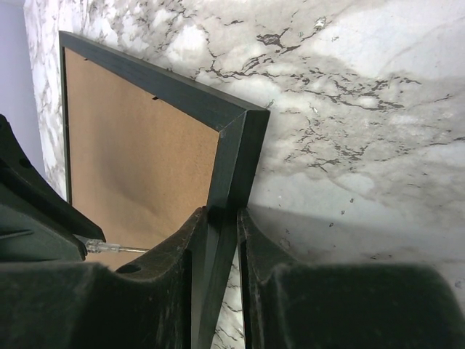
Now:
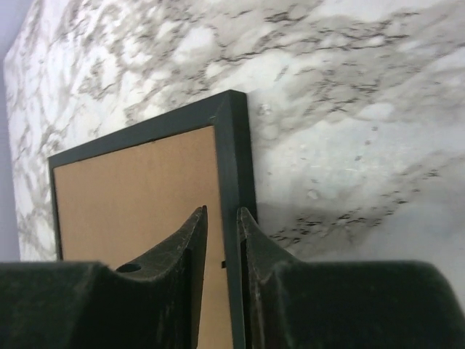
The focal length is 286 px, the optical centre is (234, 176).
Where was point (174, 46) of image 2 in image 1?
[168, 41]
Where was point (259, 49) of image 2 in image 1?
[247, 70]
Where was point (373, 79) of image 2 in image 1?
[358, 146]
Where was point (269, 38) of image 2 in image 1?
[259, 62]
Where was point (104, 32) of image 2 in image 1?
[107, 3]
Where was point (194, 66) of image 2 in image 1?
[186, 69]
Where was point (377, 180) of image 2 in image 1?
[346, 254]
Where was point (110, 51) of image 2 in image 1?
[112, 27]
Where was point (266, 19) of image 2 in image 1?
[257, 37]
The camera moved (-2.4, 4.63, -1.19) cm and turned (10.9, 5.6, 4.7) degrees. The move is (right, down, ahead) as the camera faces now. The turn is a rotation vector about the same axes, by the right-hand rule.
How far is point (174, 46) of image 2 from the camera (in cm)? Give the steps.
Same point in image 1: (168, 41)
Lens distortion: small
With the camera's turn undone = (168, 41) rotated by (-10.9, -5.6, -4.7) degrees = (135, 107)
Disparity in y = 107 - 46 = 61 px
Pixels from centre = 107 - 176 = -69 px
Depth = (focal length * move down - pixels from centre * move ahead) / disparity = (286 * 4.63 - (-69) * (-1.19)) / 61 = (1324.18 - 82.11) / 61 = 1242.07 / 61 = 20.4 cm
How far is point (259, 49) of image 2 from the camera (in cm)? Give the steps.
Same point in image 1: (247, 70)
Lens distortion: small
With the camera's turn undone = (247, 70) rotated by (-10.9, -5.6, -4.7) degrees = (213, 129)
Disparity in y = 129 - 49 = 80 px
Pixels from centre = 129 - 176 = -47 px
Depth = (focal length * move down - pixels from centre * move ahead) / disparity = (286 * 4.63 - (-47) * (-1.19)) / 80 = (1324.18 - 55.93) / 80 = 1268.25 / 80 = 15.9 cm
